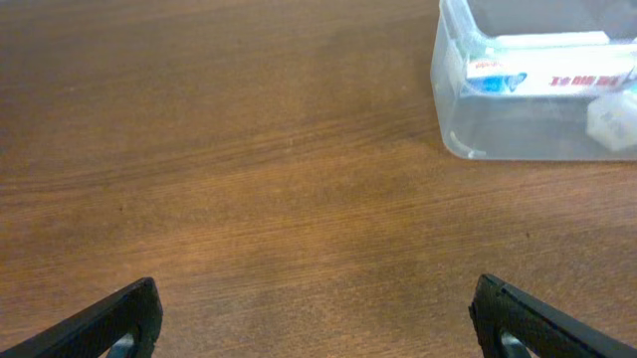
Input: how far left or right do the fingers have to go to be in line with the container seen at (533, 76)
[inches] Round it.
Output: right by 6
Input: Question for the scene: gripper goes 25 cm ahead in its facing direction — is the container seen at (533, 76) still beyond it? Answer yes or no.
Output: No
